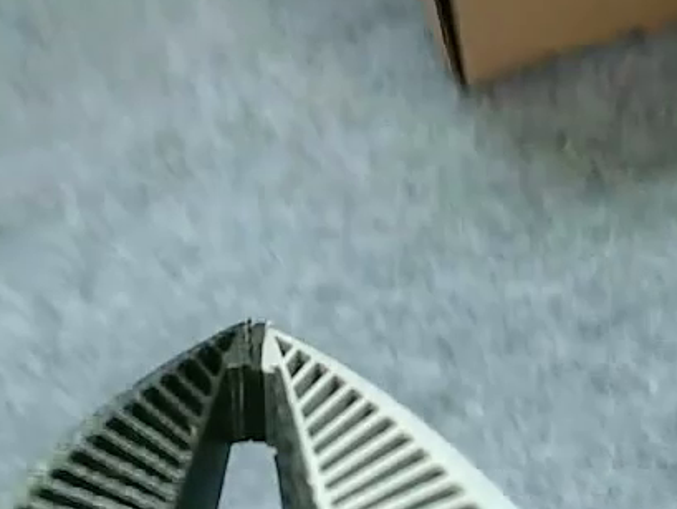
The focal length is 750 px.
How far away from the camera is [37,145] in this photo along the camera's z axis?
24.5 cm

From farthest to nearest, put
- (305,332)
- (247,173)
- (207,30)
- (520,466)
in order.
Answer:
(207,30), (247,173), (305,332), (520,466)

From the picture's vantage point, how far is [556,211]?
0.194m

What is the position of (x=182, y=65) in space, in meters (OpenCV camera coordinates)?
(-0.051, -0.062, 0.239)

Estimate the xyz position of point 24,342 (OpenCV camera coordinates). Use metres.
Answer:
(-0.095, 0.027, 0.222)

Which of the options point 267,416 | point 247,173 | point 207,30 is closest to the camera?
point 267,416

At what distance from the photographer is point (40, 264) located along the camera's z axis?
0.754ft

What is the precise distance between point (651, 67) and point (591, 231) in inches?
1.87

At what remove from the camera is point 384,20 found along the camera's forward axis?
0.225 meters

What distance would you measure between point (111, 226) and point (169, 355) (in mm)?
47

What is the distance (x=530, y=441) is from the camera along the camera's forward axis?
0.589ft

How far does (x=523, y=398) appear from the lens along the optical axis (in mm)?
183

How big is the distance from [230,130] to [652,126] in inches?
4.62

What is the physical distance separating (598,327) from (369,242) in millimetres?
60

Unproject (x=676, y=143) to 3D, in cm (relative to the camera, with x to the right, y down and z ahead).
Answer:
(8.4, -2.8, 19.2)

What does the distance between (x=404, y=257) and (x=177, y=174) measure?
0.077 meters

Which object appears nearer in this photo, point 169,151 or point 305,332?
point 305,332

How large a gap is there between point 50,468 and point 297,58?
0.166 meters

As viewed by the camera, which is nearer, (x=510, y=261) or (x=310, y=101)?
(x=510, y=261)

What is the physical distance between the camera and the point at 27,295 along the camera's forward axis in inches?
8.95

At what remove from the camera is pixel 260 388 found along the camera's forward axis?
0.390 ft

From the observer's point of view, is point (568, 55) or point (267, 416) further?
point (568, 55)

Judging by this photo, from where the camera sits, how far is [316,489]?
3.55 inches
